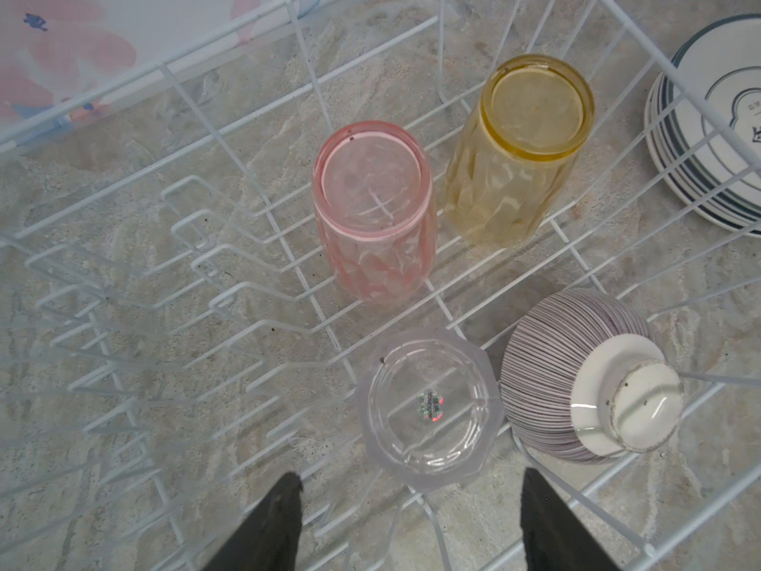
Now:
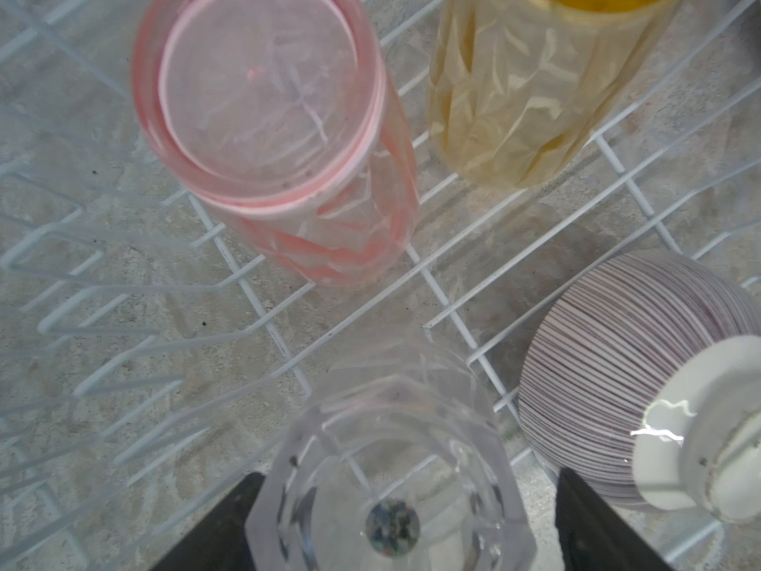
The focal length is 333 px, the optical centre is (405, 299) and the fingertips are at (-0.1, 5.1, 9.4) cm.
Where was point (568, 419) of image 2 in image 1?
[531, 388]
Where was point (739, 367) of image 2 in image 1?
[628, 350]
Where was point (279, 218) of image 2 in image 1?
[372, 244]
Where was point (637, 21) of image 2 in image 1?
[555, 164]
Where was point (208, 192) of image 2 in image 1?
[336, 223]
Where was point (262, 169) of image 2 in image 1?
[354, 217]
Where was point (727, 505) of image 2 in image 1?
[630, 440]
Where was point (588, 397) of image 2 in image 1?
[544, 371]
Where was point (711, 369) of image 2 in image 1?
[611, 350]
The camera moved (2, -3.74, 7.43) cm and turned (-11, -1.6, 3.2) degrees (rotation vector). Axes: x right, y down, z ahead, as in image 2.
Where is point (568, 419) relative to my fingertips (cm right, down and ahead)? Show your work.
Match in image 1: (531, 388)
Lens distortion: small
Without the rotation = (531, 388) rotated by (11, 1.6, -3.2) degrees = (541, 315)
Shift in y = 315 − 419 = -104 px
Pixels from centre = 315 − 299 = 16 px
Depth = (focal length × move down − pixels from centre × move ahead) ÷ shift = (333 × (-3.74) − 16 × 7.43) ÷ (-104) = (-1245.42 − 118.88) ÷ (-104) = -1364.3 ÷ (-104) = 13.1 cm
Right of the camera ≈ 6.5 cm
Down from the camera ≈ 4.4 cm
Offset = (right, down, depth) − fingertips = (6.5, 4.4, 13.1) − (-0.1, 5.1, 9.4) = (6.6, -0.7, 3.7) cm
Would closing now pinch that exact spot? no
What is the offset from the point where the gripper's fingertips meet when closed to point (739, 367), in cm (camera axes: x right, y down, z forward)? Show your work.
Match in image 1: (628, 350)
Lens distortion: small
Without the rotation = (628, 350) rotated by (11, 1.6, -3.2) degrees = (641, 273)
Shift in x = 641 − 739 = -98 px
Pixels from centre = 641 − 405 = 236 px
Depth = (focal length × move right − pixels from centre × move ahead) ÷ shift = (333 × 2 − 236 × 7.43) ÷ (-98) = (666 − 1753.48) ÷ (-98) = -1087.48 ÷ (-98) = 11.1 cm
Right of the camera ≈ 11.2 cm
Down from the camera ≈ 2.1 cm
Offset = (right, down, depth) − fingertips = (11.2, 2.1, 11.1) − (-0.1, 5.1, 9.4) = (11.3, -3.0, 1.7) cm
Would closing now pinch that exact spot? no
